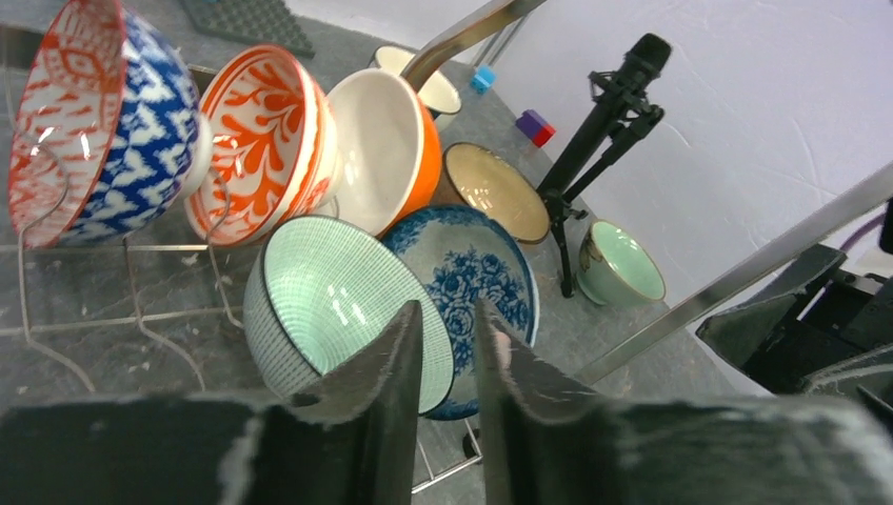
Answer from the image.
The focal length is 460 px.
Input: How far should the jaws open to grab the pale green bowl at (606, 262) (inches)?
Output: 3.8 in.
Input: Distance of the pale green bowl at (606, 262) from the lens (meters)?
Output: 0.497 m.
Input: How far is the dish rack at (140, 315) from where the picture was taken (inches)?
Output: 9.9 in.
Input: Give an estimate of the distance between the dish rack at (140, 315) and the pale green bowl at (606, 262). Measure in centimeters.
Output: 42.1 cm.
